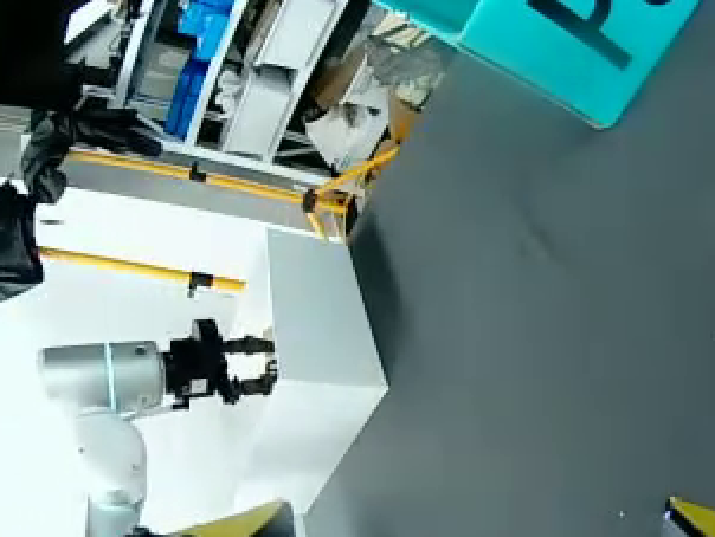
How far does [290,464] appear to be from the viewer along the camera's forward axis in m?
0.665

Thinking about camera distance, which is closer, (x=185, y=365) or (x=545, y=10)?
(x=545, y=10)

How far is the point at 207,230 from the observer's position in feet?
7.628

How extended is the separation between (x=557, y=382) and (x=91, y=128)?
7.236ft

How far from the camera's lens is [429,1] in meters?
0.528

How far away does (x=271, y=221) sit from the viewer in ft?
8.169

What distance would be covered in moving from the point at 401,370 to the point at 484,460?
0.184 meters

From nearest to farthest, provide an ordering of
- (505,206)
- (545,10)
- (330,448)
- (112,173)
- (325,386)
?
1. (545,10)
2. (505,206)
3. (325,386)
4. (330,448)
5. (112,173)

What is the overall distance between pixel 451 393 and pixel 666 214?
10.87 inches

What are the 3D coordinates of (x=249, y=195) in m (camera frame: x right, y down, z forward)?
(-0.561, -0.379, 2.501)

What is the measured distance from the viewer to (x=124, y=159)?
2.064 m

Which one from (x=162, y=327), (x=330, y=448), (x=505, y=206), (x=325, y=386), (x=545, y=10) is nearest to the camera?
(x=545, y=10)

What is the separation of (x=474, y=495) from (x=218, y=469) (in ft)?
4.809

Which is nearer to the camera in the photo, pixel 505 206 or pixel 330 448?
pixel 505 206

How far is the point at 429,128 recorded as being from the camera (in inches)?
25.23

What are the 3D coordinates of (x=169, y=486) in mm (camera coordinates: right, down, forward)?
(-696, 713, 1534)

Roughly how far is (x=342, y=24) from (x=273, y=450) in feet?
7.503

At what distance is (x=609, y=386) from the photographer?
0.306 meters

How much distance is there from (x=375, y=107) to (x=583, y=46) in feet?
7.265

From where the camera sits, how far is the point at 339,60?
2.509 m

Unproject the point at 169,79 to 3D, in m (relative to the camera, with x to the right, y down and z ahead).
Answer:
(-1.127, -1.091, 2.584)

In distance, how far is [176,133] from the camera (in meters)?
2.384

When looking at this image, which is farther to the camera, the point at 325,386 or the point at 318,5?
the point at 318,5
